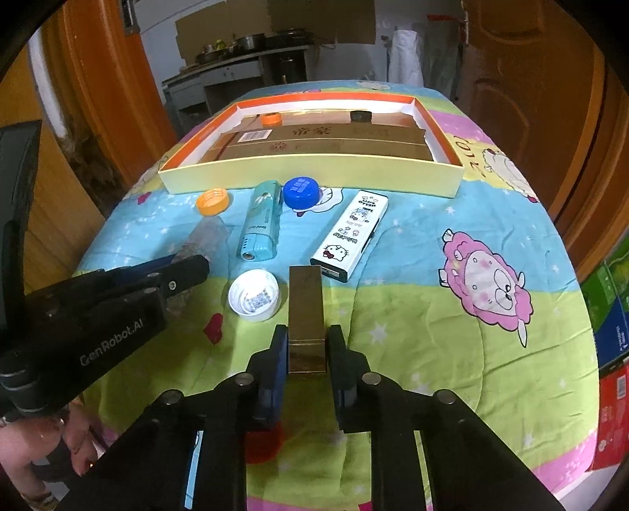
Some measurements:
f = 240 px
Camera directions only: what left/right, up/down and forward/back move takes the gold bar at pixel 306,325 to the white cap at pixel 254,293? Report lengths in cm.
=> Left by 3.1 cm, up by 1.4 cm, forward by 2.3 cm
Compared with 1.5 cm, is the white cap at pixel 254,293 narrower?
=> No
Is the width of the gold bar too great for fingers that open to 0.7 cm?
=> Yes
